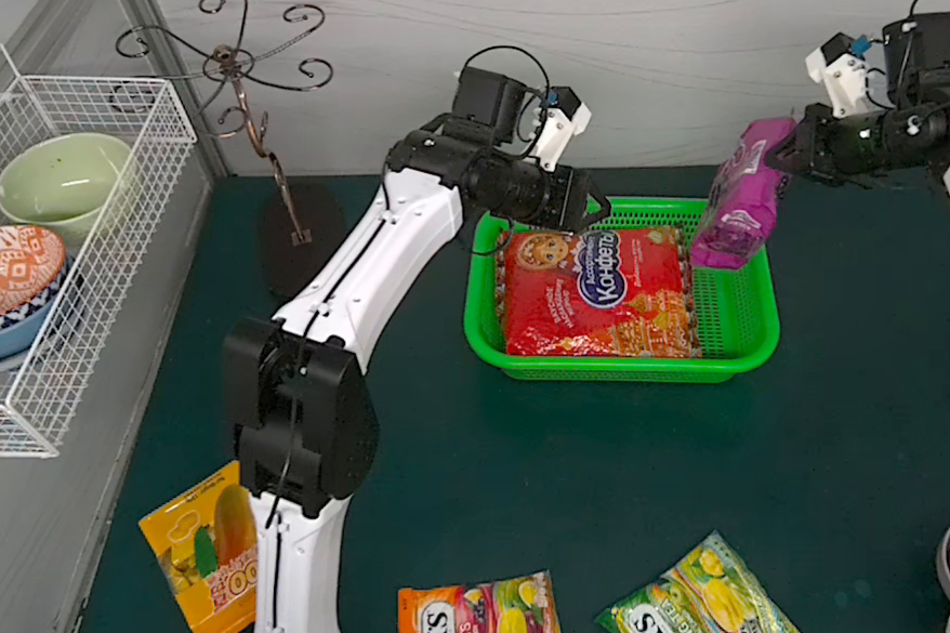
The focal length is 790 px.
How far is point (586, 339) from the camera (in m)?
0.939
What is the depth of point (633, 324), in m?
0.966
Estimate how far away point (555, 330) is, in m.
0.941
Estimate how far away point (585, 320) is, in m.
0.953
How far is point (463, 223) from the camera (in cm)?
68.0
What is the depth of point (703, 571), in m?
0.825
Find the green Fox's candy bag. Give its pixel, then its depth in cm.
(699, 627), 78.9 cm
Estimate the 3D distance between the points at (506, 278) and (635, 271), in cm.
16.5
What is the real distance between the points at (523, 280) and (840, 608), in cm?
50.5
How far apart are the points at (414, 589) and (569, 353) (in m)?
0.302
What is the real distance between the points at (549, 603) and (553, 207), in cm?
40.5
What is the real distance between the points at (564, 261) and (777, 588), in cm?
44.0
